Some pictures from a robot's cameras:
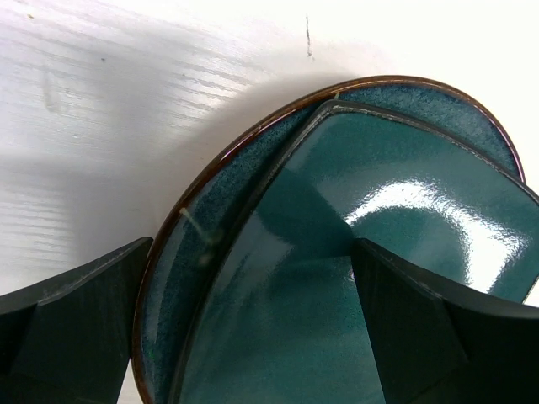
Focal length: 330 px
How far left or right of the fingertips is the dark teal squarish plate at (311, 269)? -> 2.4 cm to the right
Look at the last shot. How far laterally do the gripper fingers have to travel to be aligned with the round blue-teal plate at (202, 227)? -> 1.7 cm to the left
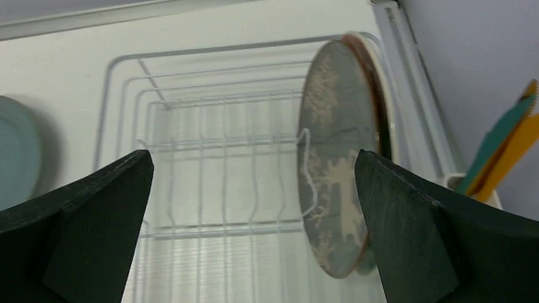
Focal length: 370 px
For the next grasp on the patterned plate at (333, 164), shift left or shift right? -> Right
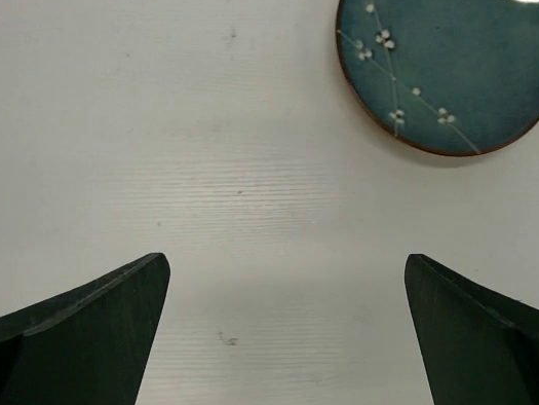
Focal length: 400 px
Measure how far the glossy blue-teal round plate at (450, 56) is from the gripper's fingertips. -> 30.4 cm
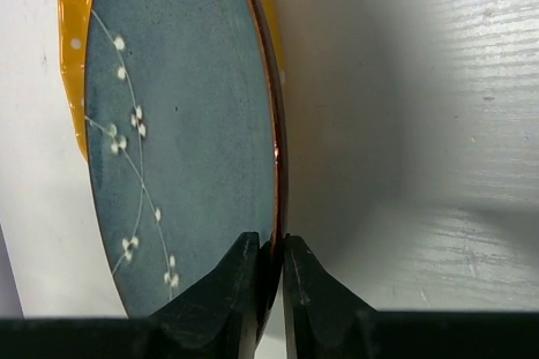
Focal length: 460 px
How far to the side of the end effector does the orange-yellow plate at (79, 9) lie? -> 11.9 cm to the left
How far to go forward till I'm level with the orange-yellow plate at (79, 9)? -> 17.8 cm
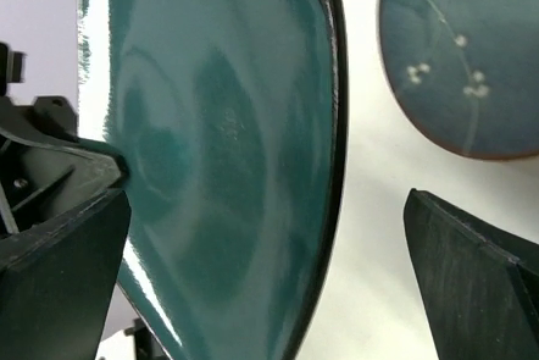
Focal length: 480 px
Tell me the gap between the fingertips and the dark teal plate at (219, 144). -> 2.6 cm
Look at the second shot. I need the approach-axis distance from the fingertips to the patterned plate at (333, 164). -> 10.5 cm
